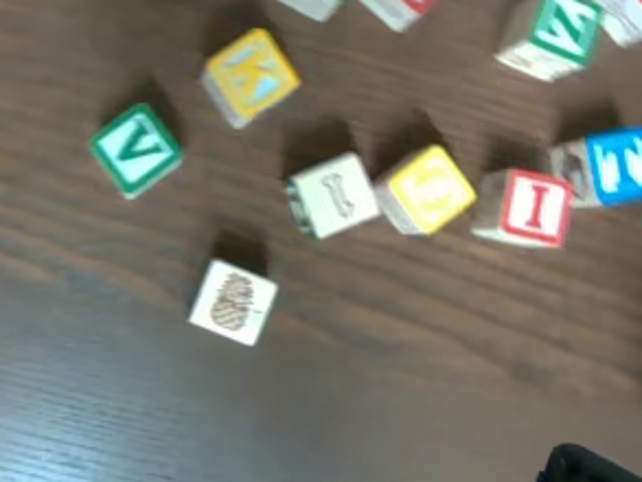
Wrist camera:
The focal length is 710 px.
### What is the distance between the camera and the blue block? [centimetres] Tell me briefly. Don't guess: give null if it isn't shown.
Roughly 35.3 centimeters.

